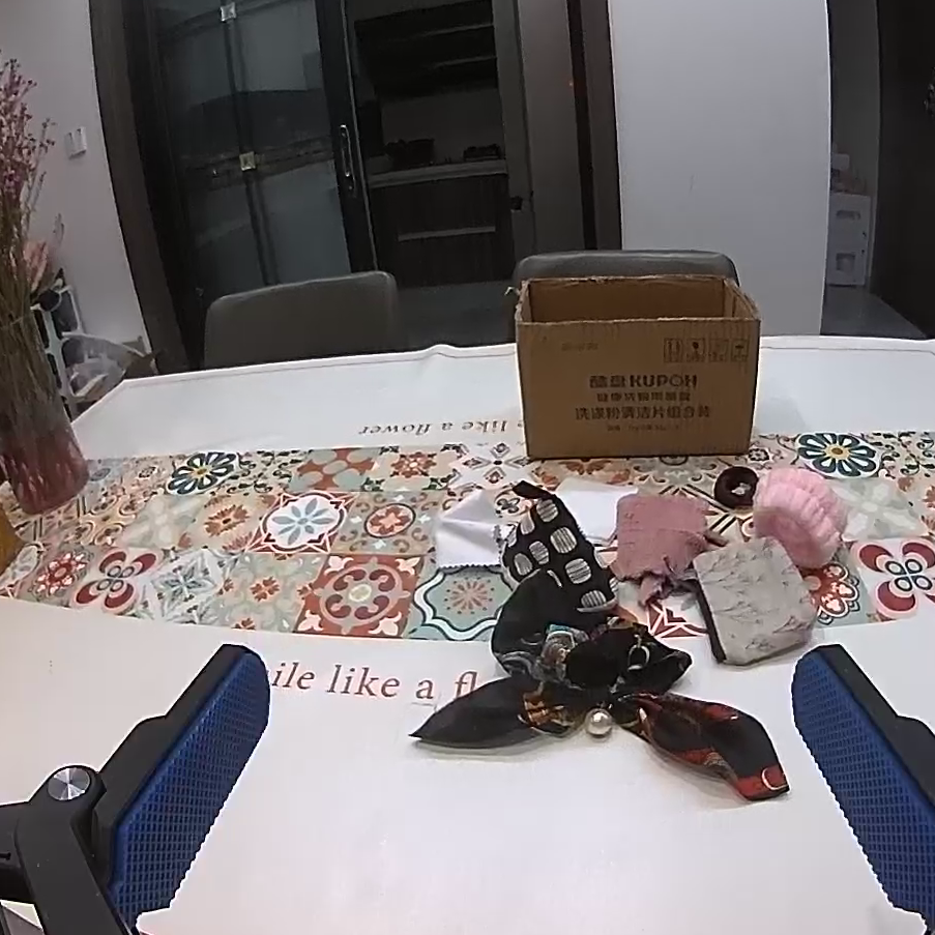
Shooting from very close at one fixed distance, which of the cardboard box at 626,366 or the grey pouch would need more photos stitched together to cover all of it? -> The cardboard box.
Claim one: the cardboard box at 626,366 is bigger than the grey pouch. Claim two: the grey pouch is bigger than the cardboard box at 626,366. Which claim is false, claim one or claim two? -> Claim two.
